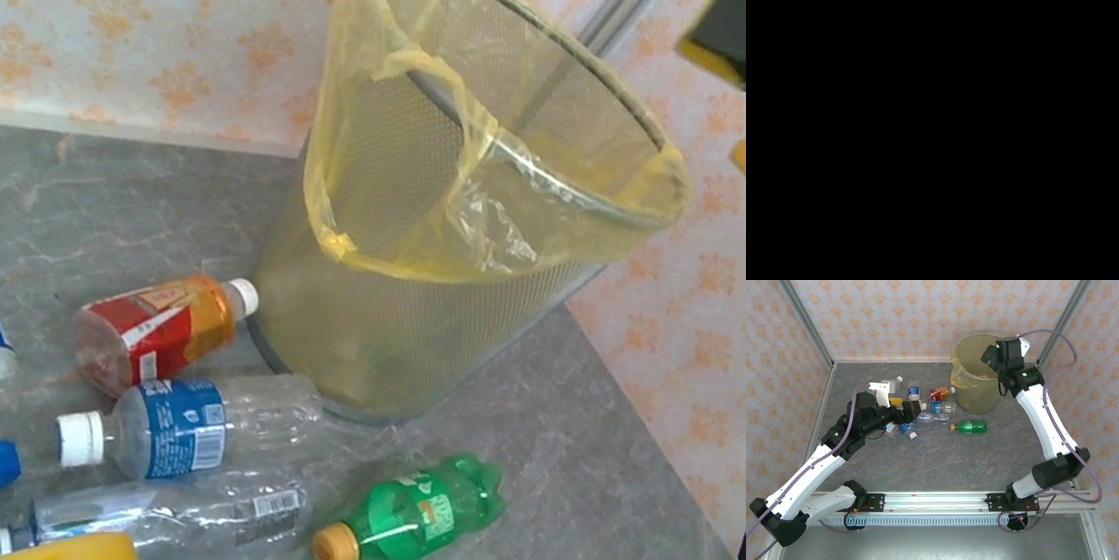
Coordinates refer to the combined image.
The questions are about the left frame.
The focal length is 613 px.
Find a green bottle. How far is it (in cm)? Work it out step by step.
Pixel: (419, 516)
Edges: (392, 481), (427, 552)
Apparent size = √((427 − 392)² + (552 − 481)²) = 79 px
Actual size ≈ 5.4 cm
Distance = focal length × actual size ÷ apparent size = 613 × 5.4 ÷ 79 = 41.9 cm
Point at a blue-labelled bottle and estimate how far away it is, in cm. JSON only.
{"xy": [193, 423], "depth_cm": 37.0}
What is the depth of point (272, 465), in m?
0.401
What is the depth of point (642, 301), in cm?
80.9
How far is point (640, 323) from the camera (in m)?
0.814
